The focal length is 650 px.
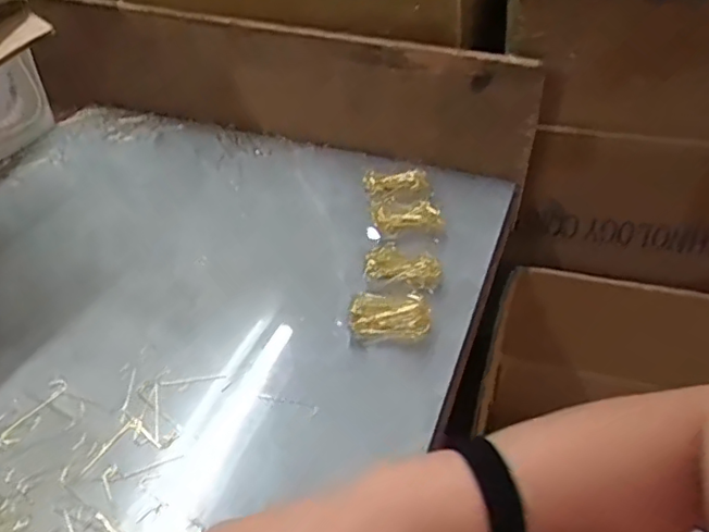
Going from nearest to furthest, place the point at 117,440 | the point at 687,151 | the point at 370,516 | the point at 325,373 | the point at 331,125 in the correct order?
the point at 370,516, the point at 117,440, the point at 325,373, the point at 687,151, the point at 331,125

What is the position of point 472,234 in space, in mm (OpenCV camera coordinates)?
(124, -33, 684)

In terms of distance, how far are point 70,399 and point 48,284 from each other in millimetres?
167

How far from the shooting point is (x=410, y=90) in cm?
76.7

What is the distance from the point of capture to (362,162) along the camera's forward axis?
797 mm

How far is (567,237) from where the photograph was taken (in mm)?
836

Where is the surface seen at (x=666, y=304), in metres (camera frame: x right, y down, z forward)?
(0.347, 0.042, 0.726)

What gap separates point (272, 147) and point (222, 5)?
0.19 m

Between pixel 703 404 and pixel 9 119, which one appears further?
pixel 9 119

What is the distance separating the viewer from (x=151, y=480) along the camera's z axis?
471 millimetres

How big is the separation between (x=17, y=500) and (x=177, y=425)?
119 millimetres

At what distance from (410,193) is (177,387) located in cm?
34.1

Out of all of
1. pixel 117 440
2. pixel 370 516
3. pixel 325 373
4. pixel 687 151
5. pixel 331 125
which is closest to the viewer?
pixel 370 516

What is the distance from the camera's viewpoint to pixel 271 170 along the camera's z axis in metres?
0.80

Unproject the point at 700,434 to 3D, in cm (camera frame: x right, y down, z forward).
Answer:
(19.3, 9.4, 36.5)

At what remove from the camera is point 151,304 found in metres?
0.61

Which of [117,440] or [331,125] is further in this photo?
[331,125]

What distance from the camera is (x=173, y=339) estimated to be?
0.57 meters

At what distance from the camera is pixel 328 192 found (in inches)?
29.64

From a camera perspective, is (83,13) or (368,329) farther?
(83,13)

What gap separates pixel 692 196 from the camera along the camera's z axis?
845mm

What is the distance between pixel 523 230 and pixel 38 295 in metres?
0.58

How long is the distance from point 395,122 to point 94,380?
0.47 metres
